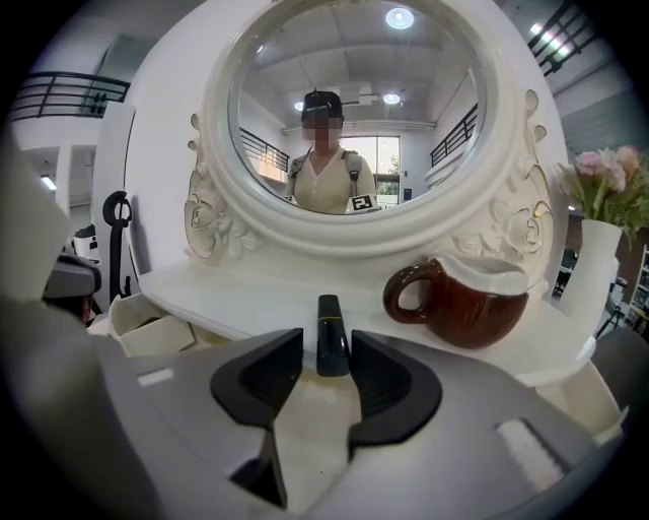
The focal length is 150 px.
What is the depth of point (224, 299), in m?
0.17
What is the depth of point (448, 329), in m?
0.09
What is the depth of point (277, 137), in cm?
284.6
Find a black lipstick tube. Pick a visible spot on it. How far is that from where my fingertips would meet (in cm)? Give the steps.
Where the fingertips would meet: pixel (318, 328), depth ≈ 10.7 cm
Black lipstick tube: pixel (333, 335), depth ≈ 10.1 cm
Forward = object depth - fingertip depth = 10.1 - 10.7 = -0.6 cm
Right of the fingertips ≈ 1.1 cm
Down from the fingertips ≈ 0.3 cm
Distance = √(forward² + right² + down²) = √((-0.6)² + 1.1² + 0.3²) = 1.3 cm
